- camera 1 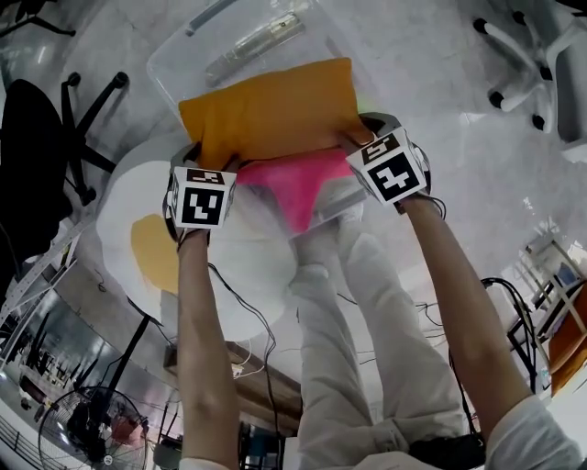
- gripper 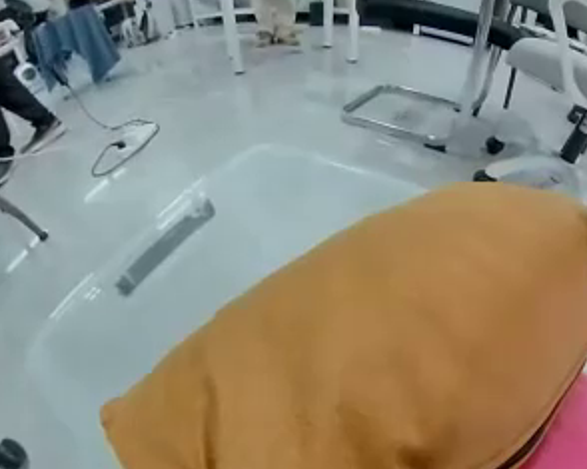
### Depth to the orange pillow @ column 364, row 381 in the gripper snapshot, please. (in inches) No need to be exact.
3 in

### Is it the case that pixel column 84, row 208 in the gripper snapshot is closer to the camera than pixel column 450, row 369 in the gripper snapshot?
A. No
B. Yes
A

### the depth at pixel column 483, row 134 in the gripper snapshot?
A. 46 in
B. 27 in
A

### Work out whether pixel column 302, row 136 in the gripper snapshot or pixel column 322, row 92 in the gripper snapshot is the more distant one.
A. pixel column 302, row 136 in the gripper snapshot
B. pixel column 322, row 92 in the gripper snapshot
B

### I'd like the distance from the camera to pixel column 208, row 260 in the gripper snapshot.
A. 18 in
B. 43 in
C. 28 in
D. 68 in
A

